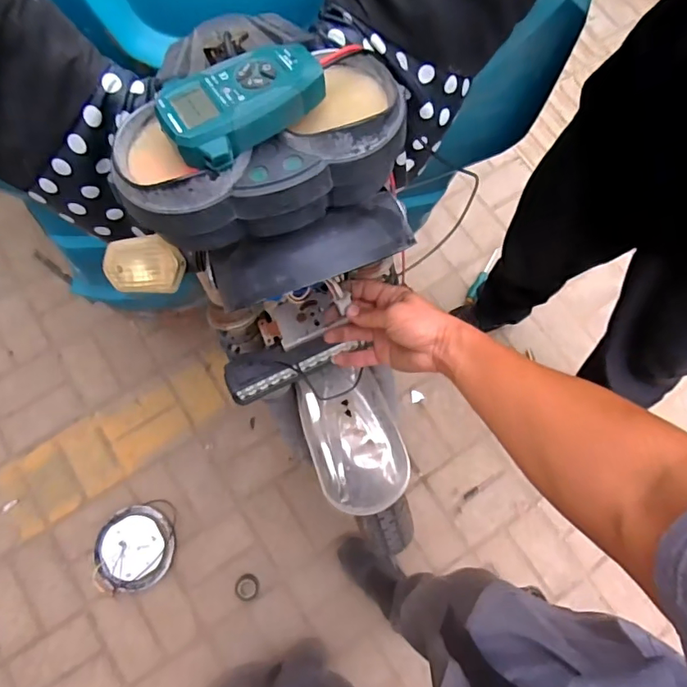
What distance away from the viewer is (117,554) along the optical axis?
3.661ft

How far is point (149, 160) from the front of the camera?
351 millimetres

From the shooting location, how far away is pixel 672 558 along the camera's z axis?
9.69 inches

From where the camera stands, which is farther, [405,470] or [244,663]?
[244,663]

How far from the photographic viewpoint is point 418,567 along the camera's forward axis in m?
1.18

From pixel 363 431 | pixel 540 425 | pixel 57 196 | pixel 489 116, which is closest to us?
pixel 540 425

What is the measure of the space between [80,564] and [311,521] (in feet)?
1.74

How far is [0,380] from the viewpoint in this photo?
1.23 metres

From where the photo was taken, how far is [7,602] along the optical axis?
110.6 cm

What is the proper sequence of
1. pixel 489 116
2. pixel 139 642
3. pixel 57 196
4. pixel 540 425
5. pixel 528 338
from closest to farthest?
pixel 540 425
pixel 57 196
pixel 489 116
pixel 139 642
pixel 528 338

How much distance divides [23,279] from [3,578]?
2.376 feet

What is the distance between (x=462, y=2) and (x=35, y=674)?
1420 mm

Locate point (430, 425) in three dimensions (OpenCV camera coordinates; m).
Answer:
(0.218, 0.204, 1.248)

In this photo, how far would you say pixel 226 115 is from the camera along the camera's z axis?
1.013 ft

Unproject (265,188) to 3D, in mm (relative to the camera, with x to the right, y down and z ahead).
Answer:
(-53, -105, 339)

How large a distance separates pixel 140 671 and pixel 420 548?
0.67 metres

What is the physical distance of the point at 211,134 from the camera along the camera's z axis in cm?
30.6

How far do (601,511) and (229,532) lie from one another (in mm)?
1022

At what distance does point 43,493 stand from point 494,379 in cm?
117.3

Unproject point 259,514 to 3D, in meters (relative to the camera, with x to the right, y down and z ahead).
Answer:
(-0.201, 0.408, 1.195)

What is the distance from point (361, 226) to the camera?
39.7cm

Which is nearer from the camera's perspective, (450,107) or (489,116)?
(450,107)

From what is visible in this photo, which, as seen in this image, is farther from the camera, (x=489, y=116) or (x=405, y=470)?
(x=405, y=470)
